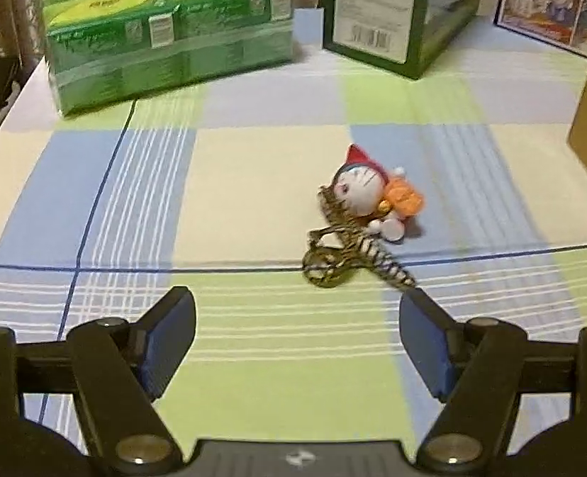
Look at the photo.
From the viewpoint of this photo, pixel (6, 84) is 132.4 cm away.
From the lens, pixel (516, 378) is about 8.2 cm away.
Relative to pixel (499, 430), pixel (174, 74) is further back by 44.7 cm.
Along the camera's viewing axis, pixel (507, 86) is 56.8 cm out.
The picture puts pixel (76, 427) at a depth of 27.7 cm.
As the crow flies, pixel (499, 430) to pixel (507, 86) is 58.4 cm.
